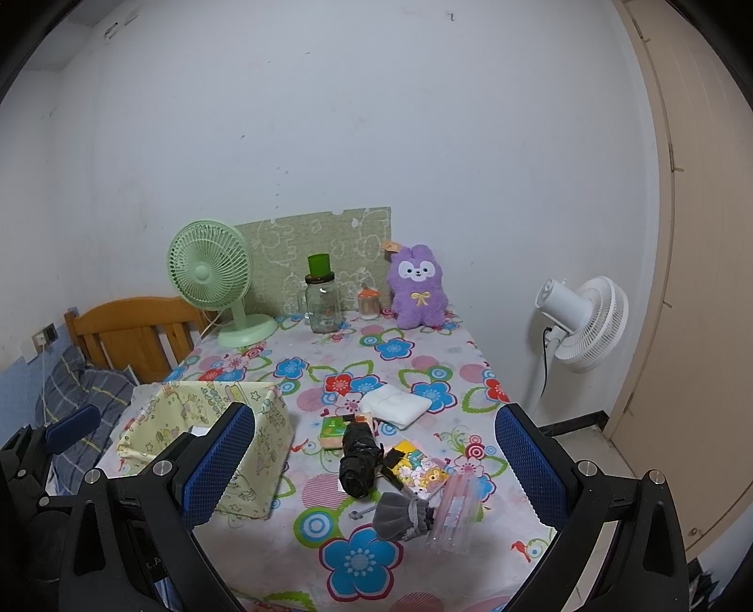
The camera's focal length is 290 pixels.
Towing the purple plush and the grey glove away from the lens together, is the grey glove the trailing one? yes
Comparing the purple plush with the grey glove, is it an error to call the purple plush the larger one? no
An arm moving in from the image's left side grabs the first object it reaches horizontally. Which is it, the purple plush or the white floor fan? the purple plush
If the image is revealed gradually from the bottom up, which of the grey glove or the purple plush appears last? the purple plush
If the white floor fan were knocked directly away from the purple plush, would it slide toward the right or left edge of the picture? right
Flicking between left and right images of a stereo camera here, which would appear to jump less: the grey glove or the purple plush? the purple plush
